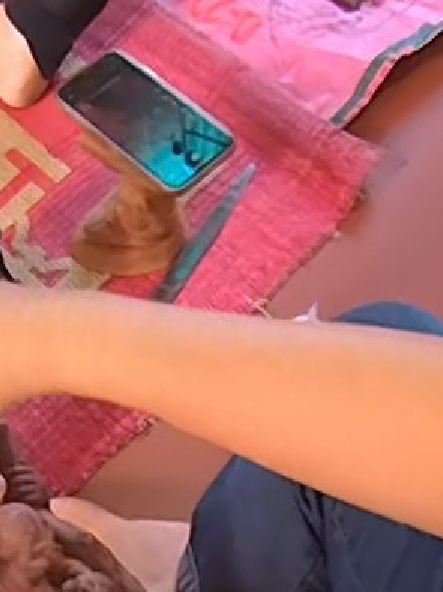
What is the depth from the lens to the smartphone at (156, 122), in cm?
69.6
